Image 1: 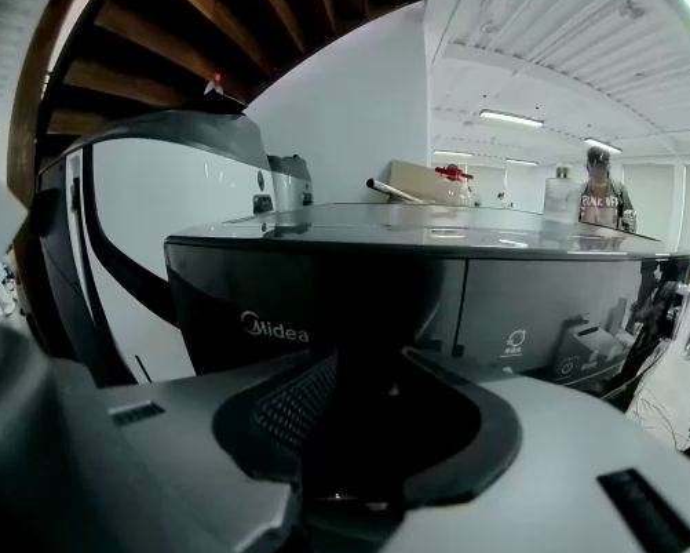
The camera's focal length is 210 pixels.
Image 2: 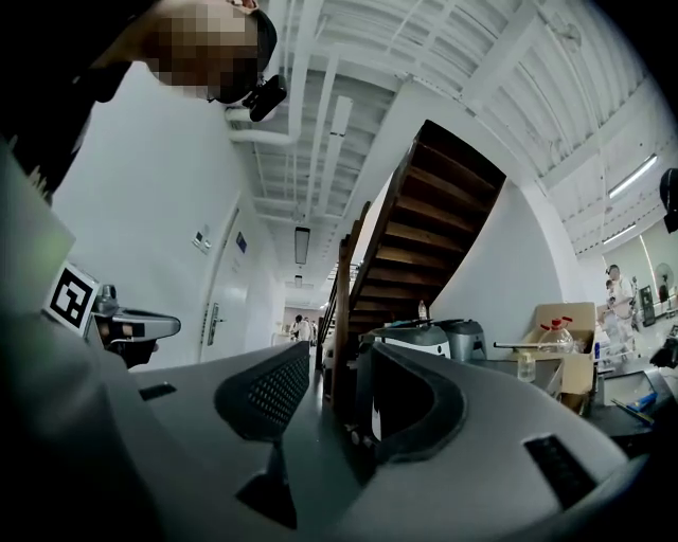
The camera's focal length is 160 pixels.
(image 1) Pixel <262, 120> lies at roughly 4.1 ft from the camera.
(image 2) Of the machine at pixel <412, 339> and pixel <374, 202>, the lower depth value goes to the machine at pixel <412, 339>.
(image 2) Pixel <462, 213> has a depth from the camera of 4.9 ft.
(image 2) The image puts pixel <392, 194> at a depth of 4.2 ft.
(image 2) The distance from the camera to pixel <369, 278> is 5.7 ft.
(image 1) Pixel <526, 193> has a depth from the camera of 13.6 ft.
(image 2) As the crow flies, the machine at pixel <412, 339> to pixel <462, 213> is 4.9 ft.
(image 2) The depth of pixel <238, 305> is 5.1 ft.
